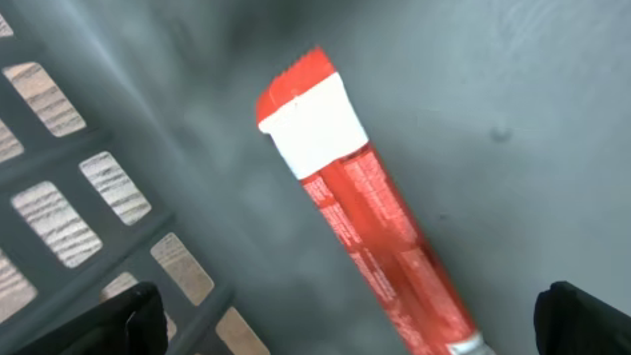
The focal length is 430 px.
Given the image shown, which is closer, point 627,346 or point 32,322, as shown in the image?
point 627,346

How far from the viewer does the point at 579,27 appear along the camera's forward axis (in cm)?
11.9

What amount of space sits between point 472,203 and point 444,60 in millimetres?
50

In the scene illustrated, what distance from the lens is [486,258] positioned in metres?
0.15

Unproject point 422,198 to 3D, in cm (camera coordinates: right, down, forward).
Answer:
(3.8, 0.7, 15.0)

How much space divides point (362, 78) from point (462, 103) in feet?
0.11

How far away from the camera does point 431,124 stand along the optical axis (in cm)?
14.0

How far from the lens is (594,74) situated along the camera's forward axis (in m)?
0.12

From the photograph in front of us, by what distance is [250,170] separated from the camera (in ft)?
0.53

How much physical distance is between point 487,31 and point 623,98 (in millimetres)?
47

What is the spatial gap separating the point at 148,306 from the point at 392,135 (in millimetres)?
88

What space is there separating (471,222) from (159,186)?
0.11 meters

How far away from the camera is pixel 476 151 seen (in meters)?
0.14

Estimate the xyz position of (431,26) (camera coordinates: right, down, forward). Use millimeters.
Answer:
(36, -47, 129)

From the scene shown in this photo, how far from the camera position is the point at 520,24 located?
12.3 cm

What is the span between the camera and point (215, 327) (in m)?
0.16

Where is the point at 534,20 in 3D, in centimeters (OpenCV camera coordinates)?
(6.5, -4.7, 12.1)

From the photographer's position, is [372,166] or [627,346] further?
[372,166]

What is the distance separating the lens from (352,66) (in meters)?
0.14

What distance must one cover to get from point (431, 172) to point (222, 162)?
7.6cm

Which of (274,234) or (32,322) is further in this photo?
(274,234)

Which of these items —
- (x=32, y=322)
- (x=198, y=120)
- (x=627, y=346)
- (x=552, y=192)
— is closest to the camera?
(x=627, y=346)

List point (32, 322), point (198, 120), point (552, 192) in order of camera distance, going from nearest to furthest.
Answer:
point (32, 322)
point (552, 192)
point (198, 120)
